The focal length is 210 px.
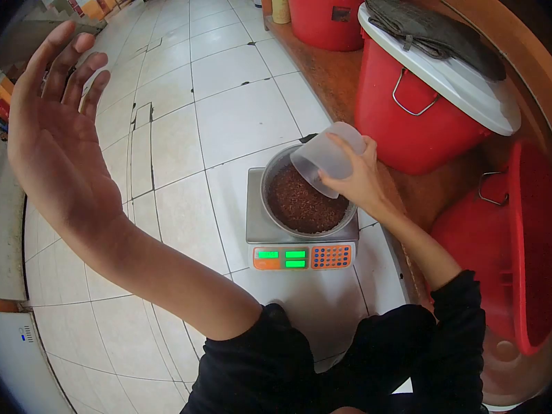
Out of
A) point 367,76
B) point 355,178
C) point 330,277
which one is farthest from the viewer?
point 330,277

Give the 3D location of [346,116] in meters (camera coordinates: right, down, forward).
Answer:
(0.262, -0.335, 0.705)

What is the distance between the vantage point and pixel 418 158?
19.88 inches

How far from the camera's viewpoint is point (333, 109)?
72.6 centimetres

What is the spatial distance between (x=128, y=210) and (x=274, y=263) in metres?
0.671

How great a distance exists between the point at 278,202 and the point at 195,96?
76.5 cm

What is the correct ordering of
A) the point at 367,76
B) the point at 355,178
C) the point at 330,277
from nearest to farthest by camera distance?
the point at 355,178 → the point at 367,76 → the point at 330,277

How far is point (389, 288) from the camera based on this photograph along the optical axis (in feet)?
2.067

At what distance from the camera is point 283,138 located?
31.64 inches

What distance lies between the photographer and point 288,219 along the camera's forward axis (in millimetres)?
533

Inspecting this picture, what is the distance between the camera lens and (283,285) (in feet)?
2.117

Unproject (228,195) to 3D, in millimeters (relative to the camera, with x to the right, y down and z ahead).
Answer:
(-168, -41, 748)

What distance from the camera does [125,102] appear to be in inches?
36.59

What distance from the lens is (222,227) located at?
0.726 m

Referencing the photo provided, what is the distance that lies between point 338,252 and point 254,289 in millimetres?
298

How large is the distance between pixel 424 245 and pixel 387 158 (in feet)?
1.377

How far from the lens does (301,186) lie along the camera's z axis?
551 millimetres

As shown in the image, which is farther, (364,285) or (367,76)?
(364,285)

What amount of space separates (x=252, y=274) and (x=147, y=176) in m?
0.617

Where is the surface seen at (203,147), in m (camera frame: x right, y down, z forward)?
(-0.295, -0.241, 0.811)

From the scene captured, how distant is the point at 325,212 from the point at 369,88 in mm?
372

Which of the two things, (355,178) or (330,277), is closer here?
(355,178)
